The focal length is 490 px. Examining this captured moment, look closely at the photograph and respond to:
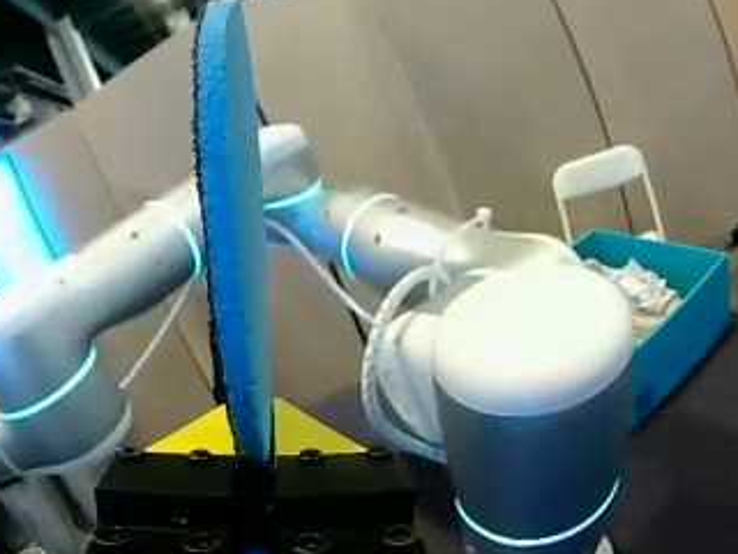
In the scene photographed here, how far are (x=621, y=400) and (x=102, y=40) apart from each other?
20.815 ft

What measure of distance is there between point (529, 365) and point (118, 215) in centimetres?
209.1

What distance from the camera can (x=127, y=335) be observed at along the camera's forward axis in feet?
6.499

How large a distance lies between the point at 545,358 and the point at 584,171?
2.010m

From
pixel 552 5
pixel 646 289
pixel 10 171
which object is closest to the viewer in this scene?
pixel 646 289

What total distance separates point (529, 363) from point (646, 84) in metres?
2.216

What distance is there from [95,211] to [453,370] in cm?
206.8

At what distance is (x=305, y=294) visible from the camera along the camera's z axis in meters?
1.865

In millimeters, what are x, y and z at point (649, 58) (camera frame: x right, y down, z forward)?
(1312, -889, 1755)

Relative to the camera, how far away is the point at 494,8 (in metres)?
1.824

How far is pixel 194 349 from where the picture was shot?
2.128m

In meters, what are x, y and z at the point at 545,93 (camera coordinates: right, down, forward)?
(0.817, -0.771, 1.954)

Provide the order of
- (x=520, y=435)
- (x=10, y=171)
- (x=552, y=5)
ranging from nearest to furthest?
(x=520, y=435) < (x=10, y=171) < (x=552, y=5)

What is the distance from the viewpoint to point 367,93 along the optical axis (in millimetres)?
1870

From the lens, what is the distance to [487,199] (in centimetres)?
214.1

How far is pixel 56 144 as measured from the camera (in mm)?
1721

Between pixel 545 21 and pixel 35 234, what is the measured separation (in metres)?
2.412

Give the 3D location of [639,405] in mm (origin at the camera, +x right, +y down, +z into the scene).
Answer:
(416, 197, 634)

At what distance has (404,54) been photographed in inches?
75.29

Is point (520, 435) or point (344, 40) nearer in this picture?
point (520, 435)

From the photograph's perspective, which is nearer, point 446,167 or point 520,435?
point 520,435

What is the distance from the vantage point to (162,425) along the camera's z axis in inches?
83.94

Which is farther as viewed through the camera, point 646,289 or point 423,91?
point 423,91
